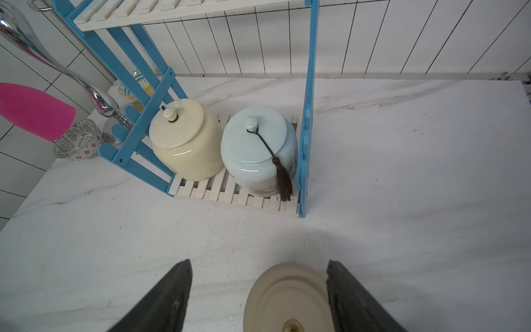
(1) From fingertips to the lid knob @ <251, 121>, what's the distance (mm)?
Solution: 204mm.
